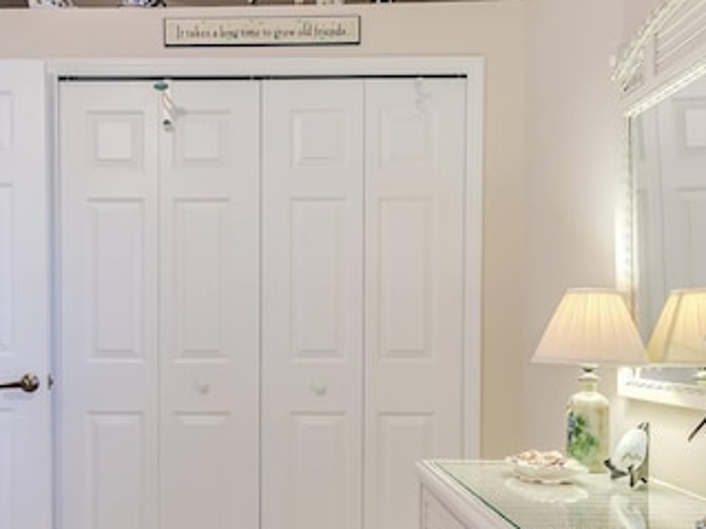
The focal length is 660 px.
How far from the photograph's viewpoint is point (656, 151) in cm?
165

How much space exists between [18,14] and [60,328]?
120cm

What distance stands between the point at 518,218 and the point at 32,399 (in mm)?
1955

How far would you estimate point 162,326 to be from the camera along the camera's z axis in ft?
8.29

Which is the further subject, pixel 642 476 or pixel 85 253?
pixel 85 253

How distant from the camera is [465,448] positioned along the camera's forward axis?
2488 millimetres

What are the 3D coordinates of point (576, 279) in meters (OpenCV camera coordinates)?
(0.70, 0.06, 2.08)

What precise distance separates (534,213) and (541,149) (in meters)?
0.23

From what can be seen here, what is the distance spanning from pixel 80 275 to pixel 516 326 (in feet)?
5.57

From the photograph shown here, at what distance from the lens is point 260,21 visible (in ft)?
8.65

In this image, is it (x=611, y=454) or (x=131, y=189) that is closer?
(x=611, y=454)

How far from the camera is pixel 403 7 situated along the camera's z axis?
2656 millimetres

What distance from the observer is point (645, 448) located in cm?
137

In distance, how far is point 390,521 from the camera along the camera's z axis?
97.2 inches

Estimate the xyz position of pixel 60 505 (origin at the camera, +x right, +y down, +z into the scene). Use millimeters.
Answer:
(-1131, 936, 2427)

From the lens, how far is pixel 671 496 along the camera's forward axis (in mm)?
1313

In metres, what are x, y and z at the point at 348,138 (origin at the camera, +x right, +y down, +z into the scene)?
(-0.02, -0.47, 2.62)

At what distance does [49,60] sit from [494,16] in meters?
1.70

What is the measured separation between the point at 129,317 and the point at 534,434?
160 centimetres

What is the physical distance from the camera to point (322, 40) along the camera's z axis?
2633mm

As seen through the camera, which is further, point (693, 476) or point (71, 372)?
point (71, 372)
